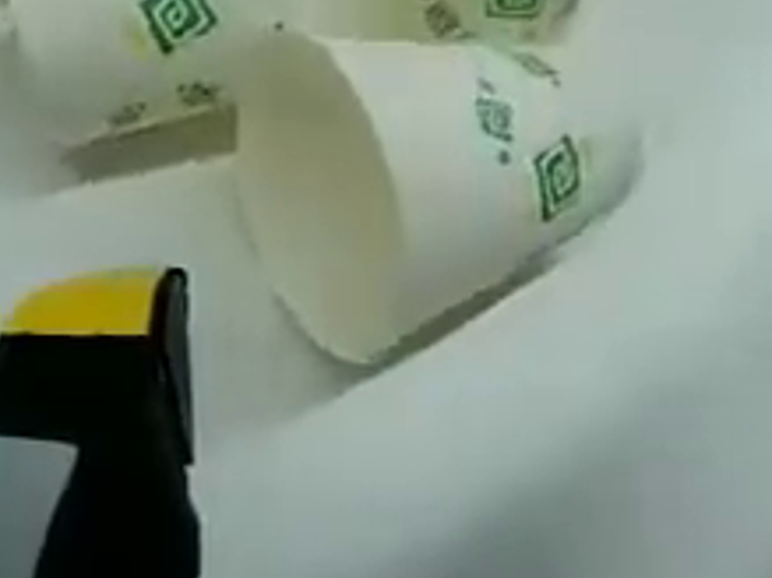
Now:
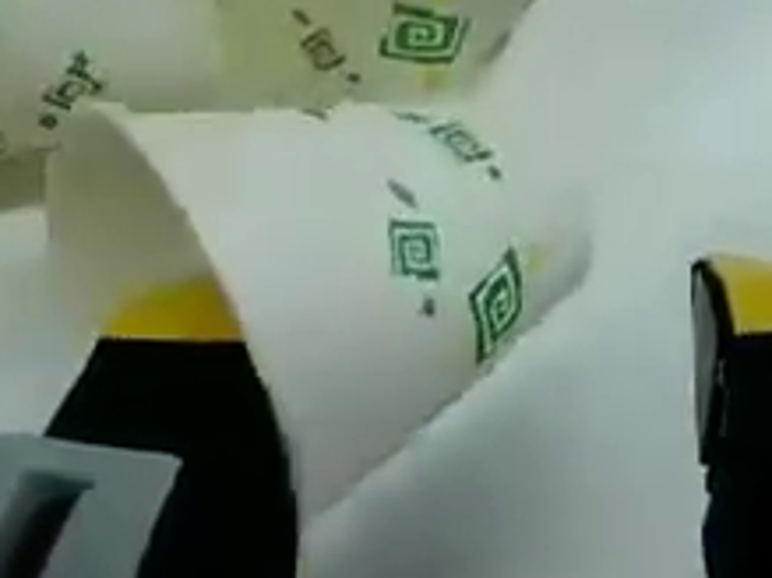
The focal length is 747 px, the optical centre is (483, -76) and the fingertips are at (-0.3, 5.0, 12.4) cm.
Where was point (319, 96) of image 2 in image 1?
[446, 42]
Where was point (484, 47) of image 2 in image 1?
[561, 3]
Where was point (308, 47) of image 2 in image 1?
[430, 15]
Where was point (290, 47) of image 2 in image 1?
[417, 16]
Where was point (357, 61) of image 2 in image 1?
[468, 22]
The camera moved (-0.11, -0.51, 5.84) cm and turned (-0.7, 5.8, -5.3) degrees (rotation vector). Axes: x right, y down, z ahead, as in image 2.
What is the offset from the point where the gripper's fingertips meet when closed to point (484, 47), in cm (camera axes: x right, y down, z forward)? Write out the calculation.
Match in image 1: (561, 3)
Lens distortion: small
With the camera's turn undone = (561, 3) rotated by (0.7, -5.8, 5.3) degrees = (478, -3)
Shift in y = -3 - 47 = -50 px
Pixels from centre = -3 - (-76) = 73 px
Depth = (focal length * move down - pixels from centre * move ahead) / shift = (747 * (-0.51) - 73 * 5.84) / (-50) = (-380.97 - 426.32) / (-50) = -807.29 / (-50) = 16.1 cm
Right of the camera = (x - centre x) * depth / focal length = (484 - 483) * 16.1 / 747 = 0.0 cm
Down from the camera = (y - centre y) * depth / focal length = (47 - (-76)) * 16.1 / 747 = 2.7 cm
Offset = (right, down, depth) - fingertips = (0.0, 2.7, 16.1) - (-0.3, 5.0, 12.4) = (0.3, -2.3, 3.7) cm
Between the fingers? no
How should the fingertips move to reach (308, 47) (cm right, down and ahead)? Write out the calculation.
Match in image 1: (430, 15)
Lens distortion: small
With the camera's turn undone = (430, 15) rotated by (0.7, -5.8, 5.3) degrees = (346, -2)
Shift in y = -2 - 47 = -49 px
Pixels from centre = -2 - (-76) = 74 px
Depth = (focal length * move down - pixels from centre * move ahead) / shift = (747 * (-0.51) - 74 * 5.84) / (-49) = (-380.97 - 432.16) / (-49) = -813.13 / (-49) = 16.6 cm
Right of the camera = (x - centre x) * depth / focal length = (308 - 483) * 16.6 / 747 = -3.9 cm
Down from the camera = (y - centre y) * depth / focal length = (47 - (-76)) * 16.6 / 747 = 2.7 cm
Offset = (right, down, depth) - fingertips = (-3.9, 2.7, 16.6) - (-0.3, 5.0, 12.4) = (-3.6, -2.3, 4.2) cm
Between the fingers? no
